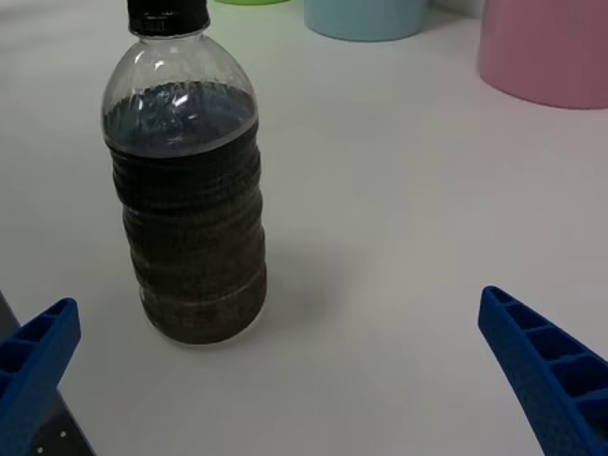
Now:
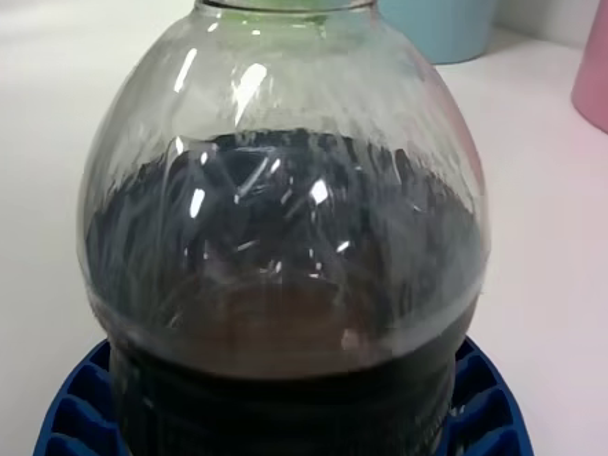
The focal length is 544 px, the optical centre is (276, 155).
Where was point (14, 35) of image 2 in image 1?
[56, 34]
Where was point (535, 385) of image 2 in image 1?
[387, 227]
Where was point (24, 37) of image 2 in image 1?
[64, 36]
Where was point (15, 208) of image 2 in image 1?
[75, 149]
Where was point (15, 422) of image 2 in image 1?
[90, 250]
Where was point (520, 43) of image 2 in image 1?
[453, 20]
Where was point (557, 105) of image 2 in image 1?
[464, 67]
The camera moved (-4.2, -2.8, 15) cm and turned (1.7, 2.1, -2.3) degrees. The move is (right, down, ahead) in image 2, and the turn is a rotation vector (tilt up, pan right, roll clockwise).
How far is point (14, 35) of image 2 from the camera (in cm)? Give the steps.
In image 1: (56, 34)
Lens distortion: small
With the camera's turn undone = (56, 34) rotated by (-1.7, -2.1, 2.3) degrees = (39, 40)
Shift in x = 39 − 14 = 25 px
Pixels from centre = 39 − 276 = -237 px
Depth = (focal length × move right − pixels from centre × move ahead) / shift = (544 × (-4.2) − (-237) × 15) / 25 = (-2284.8 − (-3555)) / 25 = 1270.2 / 25 = 50.8 cm
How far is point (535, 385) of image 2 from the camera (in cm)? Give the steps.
In image 1: (387, 227)
Lens distortion: small
With the camera's turn undone = (387, 227) rotated by (-1.7, -2.1, 2.3) degrees = (364, 247)
Shift in x = 364 − 535 = -171 px
Pixels from centre = 364 − 276 = 88 px
Depth = (focal length × move right − pixels from centre × move ahead) / shift = (544 × (-4.2) − 88 × 15) / (-171) = (-2284.8 − 1320) / (-171) = -3604.8 / (-171) = 21.1 cm
